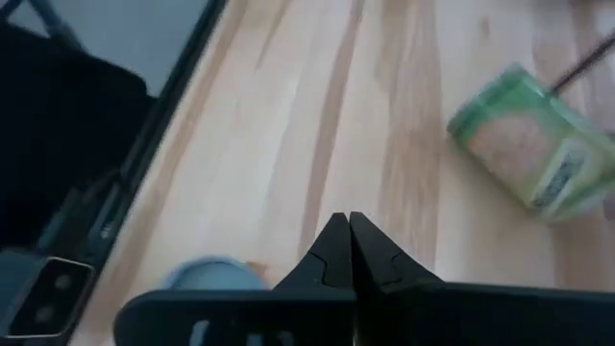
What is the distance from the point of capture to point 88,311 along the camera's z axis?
0.207 m

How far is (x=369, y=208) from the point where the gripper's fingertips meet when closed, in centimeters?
13.6

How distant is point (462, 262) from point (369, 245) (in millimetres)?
179

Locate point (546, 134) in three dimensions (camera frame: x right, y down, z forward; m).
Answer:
(0.155, -0.028, 0.207)

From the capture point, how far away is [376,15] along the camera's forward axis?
0.325 m

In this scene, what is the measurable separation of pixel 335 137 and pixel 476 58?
0.548 feet

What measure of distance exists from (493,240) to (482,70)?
165 millimetres

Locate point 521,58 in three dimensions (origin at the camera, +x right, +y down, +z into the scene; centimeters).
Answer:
(20.4, -11.6, 30.4)

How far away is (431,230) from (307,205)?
9.6cm

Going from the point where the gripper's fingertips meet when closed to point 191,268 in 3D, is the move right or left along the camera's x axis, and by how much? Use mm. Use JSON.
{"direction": "left", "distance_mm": 76}

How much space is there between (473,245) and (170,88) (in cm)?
28.6

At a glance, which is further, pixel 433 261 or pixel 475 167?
pixel 475 167

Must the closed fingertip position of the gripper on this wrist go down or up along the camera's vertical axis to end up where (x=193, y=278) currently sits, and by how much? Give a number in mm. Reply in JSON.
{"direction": "down", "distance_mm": 36}

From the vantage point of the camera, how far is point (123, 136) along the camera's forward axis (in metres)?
0.280

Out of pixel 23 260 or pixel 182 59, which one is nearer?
pixel 23 260

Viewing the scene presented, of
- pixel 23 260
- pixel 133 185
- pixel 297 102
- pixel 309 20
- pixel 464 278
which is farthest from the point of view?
pixel 309 20

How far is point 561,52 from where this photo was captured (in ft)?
1.009

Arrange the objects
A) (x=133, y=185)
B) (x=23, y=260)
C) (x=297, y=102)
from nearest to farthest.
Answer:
1. (x=23, y=260)
2. (x=133, y=185)
3. (x=297, y=102)

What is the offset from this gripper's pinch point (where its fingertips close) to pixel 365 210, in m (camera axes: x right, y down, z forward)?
(0.029, 0.008, 0.131)

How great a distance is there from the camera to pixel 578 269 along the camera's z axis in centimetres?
22.4

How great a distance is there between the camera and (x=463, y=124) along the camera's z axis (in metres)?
0.250

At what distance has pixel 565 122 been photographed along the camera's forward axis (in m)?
0.201

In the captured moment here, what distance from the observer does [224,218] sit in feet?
0.773

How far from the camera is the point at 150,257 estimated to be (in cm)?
22.3

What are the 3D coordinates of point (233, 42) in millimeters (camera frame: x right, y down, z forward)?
(-79, -132, 308)

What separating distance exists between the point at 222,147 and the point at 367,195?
0.411ft

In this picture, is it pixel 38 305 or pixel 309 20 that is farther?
pixel 309 20
